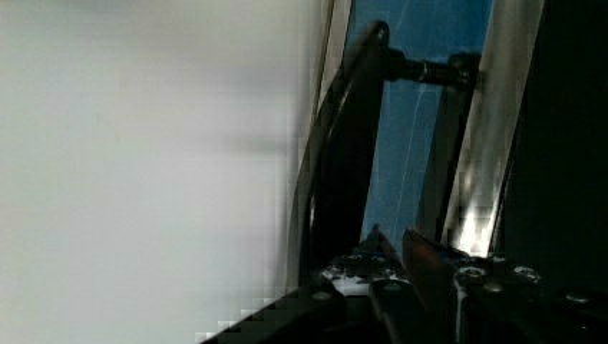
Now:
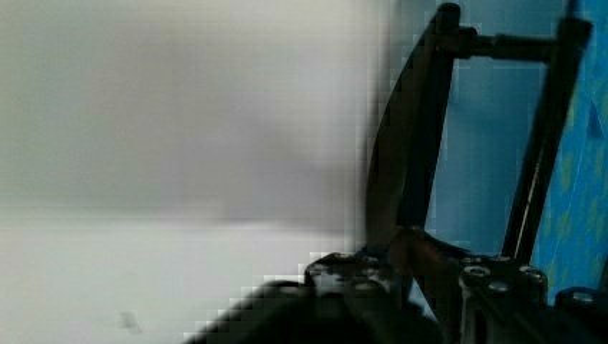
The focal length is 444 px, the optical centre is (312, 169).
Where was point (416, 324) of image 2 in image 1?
on the gripper
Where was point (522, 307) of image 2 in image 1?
on the gripper
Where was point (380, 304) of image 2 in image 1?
on the gripper
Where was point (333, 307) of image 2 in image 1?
on the gripper
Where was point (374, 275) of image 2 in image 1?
on the gripper
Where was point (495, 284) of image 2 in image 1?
on the gripper
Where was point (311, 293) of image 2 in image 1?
on the gripper
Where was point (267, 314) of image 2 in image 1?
on the gripper
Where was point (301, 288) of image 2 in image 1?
on the gripper
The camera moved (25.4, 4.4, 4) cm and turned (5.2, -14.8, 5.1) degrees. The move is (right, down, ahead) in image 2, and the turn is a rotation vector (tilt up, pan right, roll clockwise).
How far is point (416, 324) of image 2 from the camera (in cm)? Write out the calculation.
Match in image 1: it moves with the camera, so can't triangulate
Depth by eye ≈ 8.6 cm
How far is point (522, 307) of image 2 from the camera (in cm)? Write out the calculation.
Match in image 1: it moves with the camera, so can't triangulate
Depth by eye ≈ 10.7 cm
